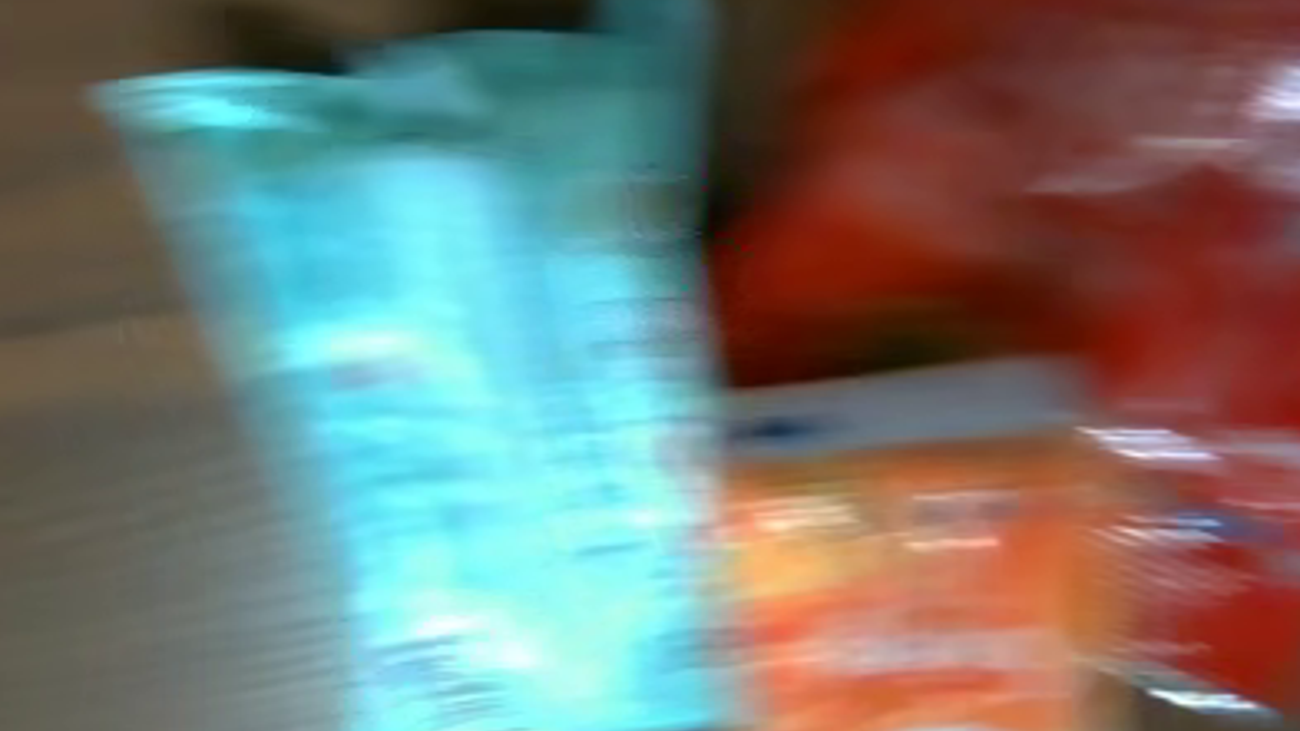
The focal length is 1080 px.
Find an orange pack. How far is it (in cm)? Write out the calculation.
Position in the image: (927, 603)
Opposite edges: (745, 661), (1105, 635)
Size in pixels = √((1105 - 745)² + (661 - 635)²) = 361 px
True size ≈ 4.8 cm
Distance from the camera = focal length × true size / size in pixels = 1080 × 4.8 / 361 = 14.4 cm
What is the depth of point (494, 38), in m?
0.159
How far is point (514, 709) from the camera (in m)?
0.186
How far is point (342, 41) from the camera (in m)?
0.170
